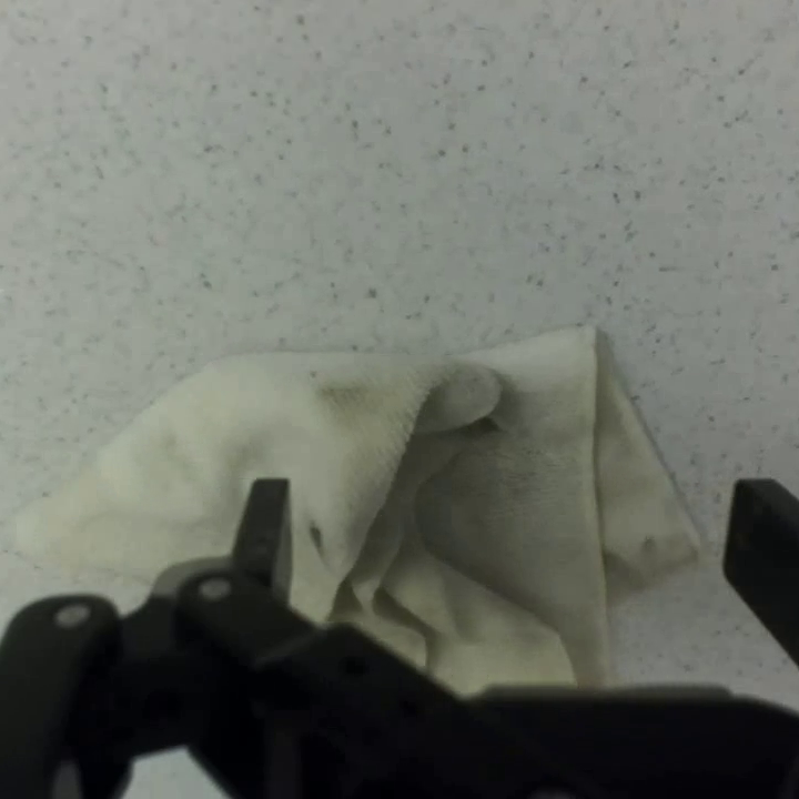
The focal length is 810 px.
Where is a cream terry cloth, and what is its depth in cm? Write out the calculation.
Pixel: (471, 467)
Endpoints: (30, 553), (679, 498)
Size in pixels = √((679 − 30)² + (553 − 498)²) = 651 px
Physical size ≈ 21.1 cm
Depth = focal length × physical size / size in pixels = 810 × 21.1 / 651 = 26.3 cm
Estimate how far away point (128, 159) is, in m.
0.227
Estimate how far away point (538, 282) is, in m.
0.242
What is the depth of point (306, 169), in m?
0.229
